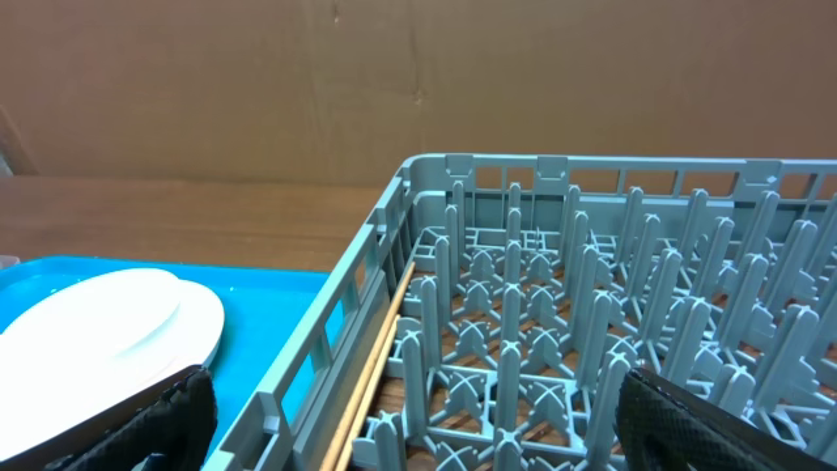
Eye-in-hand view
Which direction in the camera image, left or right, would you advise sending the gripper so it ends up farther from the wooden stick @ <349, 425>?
right
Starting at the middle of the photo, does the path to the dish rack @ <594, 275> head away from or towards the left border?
away from
